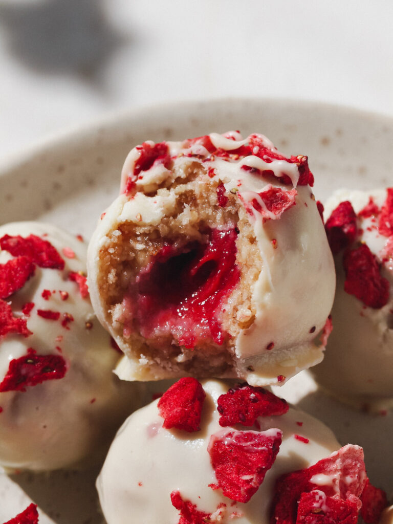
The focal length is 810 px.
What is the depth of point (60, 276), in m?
0.145
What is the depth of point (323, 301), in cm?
13.3
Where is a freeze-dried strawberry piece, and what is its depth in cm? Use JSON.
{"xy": [242, 460], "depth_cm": 12.3}
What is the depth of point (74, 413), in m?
0.143
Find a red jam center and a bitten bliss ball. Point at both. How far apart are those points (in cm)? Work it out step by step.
Red jam center: at (187, 289), depth ≈ 13.2 cm
Bitten bliss ball: at (214, 261), depth ≈ 13.0 cm
Offset in the image plane ≈ 0.6 cm
Depth offset = 13.2 − 13.0 = 0.2 cm
Straight-line distance = √(offset in the image plane² + depth offset²) = √(0.6² + 0.2²) = 0.6 cm
